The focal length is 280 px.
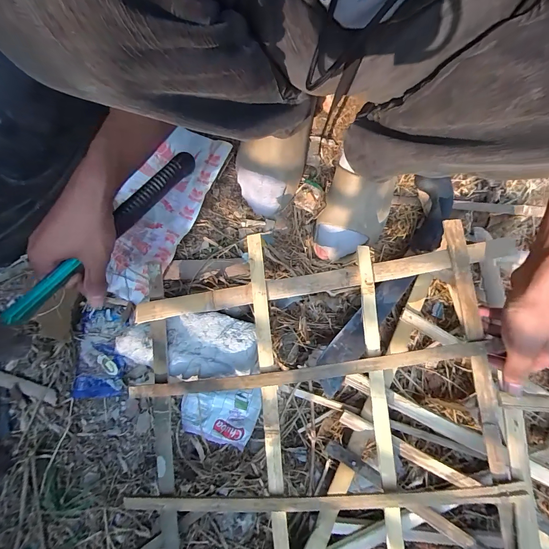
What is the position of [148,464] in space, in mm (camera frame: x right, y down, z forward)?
(-193, 293, 430)

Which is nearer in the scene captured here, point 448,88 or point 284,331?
point 448,88

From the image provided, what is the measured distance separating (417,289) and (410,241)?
9.1 centimetres

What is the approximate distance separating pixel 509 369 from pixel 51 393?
638mm

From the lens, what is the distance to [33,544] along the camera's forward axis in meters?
0.410

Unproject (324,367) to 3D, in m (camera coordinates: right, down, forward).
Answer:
(0.064, 0.120, 0.360)

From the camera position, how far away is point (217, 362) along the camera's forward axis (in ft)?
1.302

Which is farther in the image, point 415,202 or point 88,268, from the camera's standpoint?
point 415,202

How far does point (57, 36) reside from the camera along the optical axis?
111 millimetres

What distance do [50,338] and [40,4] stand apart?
1.669 ft

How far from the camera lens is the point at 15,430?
44.7 cm

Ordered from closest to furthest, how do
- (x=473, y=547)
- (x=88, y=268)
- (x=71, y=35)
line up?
(x=71, y=35), (x=88, y=268), (x=473, y=547)

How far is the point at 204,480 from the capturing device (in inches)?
16.62

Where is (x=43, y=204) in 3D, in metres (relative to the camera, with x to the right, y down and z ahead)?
(-0.354, -0.108, 0.428)

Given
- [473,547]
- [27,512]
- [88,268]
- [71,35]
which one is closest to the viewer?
[71,35]

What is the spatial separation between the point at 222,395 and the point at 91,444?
0.219 meters

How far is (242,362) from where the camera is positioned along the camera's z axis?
39.6 cm

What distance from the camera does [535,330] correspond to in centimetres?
27.4

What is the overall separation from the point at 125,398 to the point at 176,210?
12.68 inches

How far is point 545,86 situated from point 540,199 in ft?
1.561

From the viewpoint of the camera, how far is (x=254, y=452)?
42.0 cm

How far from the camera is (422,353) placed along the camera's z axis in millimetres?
351

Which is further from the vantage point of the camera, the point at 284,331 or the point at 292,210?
the point at 292,210
